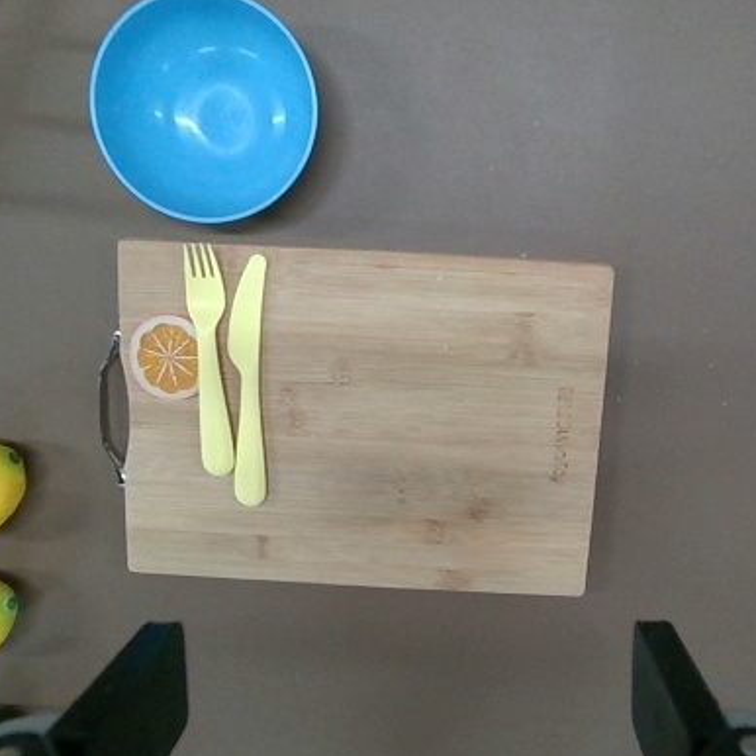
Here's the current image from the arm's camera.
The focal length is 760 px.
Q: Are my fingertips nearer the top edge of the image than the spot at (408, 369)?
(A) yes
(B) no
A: (B) no
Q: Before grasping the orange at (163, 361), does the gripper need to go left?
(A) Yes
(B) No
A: (A) Yes
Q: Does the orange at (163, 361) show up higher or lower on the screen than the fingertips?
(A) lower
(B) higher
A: (B) higher
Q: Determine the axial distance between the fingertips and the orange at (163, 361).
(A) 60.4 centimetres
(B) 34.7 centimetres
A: (B) 34.7 centimetres
